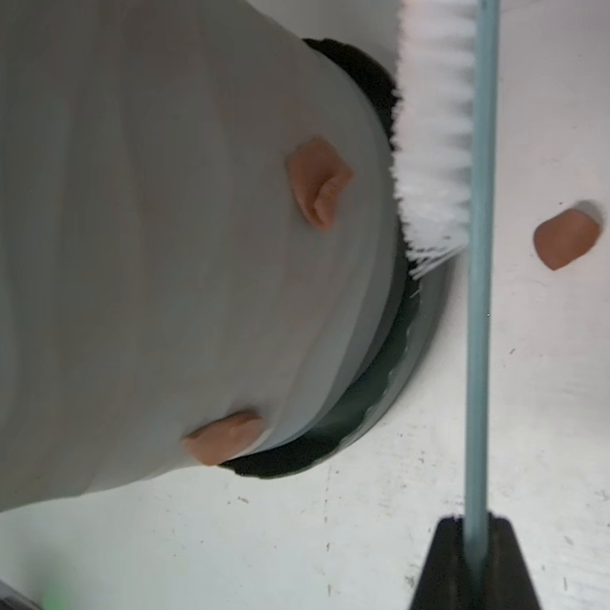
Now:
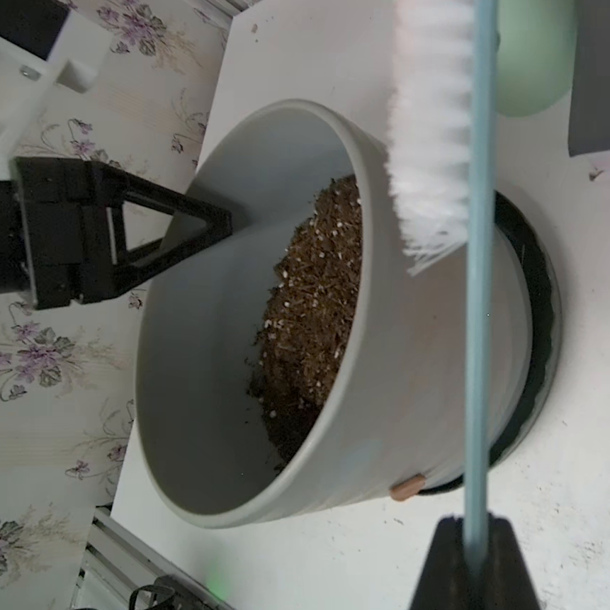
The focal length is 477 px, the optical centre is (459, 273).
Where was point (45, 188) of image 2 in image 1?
moved
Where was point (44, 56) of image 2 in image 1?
moved
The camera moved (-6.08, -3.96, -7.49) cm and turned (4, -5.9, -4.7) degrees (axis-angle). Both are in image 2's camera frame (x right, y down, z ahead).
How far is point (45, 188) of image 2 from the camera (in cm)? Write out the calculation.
Same point in image 1: it moved, so can't triangulate
Estimated depth ≈ 22.2 cm
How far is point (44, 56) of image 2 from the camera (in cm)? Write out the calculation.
Same point in image 1: it moved, so can't triangulate
Estimated depth ≈ 23.4 cm
